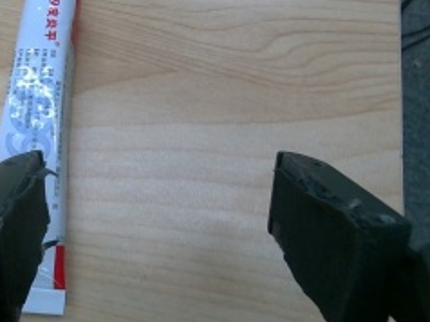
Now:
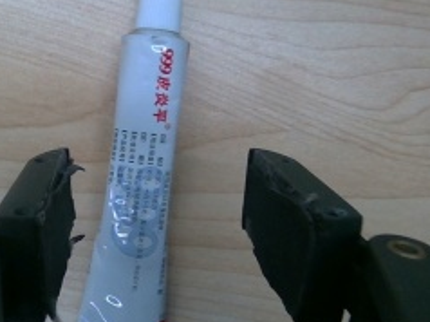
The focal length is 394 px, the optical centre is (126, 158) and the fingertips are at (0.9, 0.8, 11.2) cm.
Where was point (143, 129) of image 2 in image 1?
[36, 46]
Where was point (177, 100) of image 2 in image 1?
[67, 26]
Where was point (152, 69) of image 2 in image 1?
[44, 2]
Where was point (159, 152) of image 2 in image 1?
[50, 64]
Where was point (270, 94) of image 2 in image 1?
[158, 45]
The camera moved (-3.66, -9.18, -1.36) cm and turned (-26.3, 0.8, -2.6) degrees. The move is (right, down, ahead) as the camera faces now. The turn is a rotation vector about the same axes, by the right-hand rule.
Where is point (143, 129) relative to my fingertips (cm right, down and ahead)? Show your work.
Same point in image 1: (36, 46)
Lens distortion: small
Corrected for the turn = (36, 46) rotated by (26.3, -0.8, 2.6) degrees = (14, -206)
Parallax in y = -206 - 129 = -335 px
Pixels from centre = -206 - 158 = -364 px
Depth = (focal length × move down - pixels from centre × move ahead) / parallax = (394 × (-9.18) - (-364) × (-1.36)) / (-335) = (-3616.92 - 495.04) / (-335) = -4111.96 / (-335) = 12.3 cm
Right of the camera = (x - centre x) × depth / focal length = (143 - 126) × 12.3 / 394 = 0.5 cm
Down from the camera = (y - centre y) × depth / focal length = (129 - 158) × 12.3 / 394 = -0.9 cm
Offset = (right, down, depth) - fingertips = (0.5, -0.9, 12.3) - (0.9, 0.8, 11.2) = (-0.4, -1.7, 1.1) cm
Between the fingers? no
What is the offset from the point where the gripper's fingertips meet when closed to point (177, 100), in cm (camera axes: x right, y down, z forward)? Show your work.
Same point in image 1: (67, 26)
Lens distortion: small
Corrected for the turn = (67, 26) rotated by (26.3, -0.8, 2.6) degrees = (53, -239)
Parallax in y = -239 - 100 = -339 px
Pixels from centre = -239 - 158 = -397 px
Depth = (focal length × move down - pixels from centre × move ahead) / parallax = (394 × (-9.18) - (-397) × (-1.36)) / (-339) = (-3616.92 - 539.92) / (-339) = -4156.84 / (-339) = 12.3 cm
Right of the camera = (x - centre x) × depth / focal length = (177 - 126) × 12.3 / 394 = 1.6 cm
Down from the camera = (y - centre y) × depth / focal length = (100 - 158) × 12.3 / 394 = -1.8 cm
Offset = (right, down, depth) - fingertips = (1.6, -1.8, 12.3) - (0.9, 0.8, 11.2) = (0.7, -2.6, 1.1) cm
Between the fingers? no
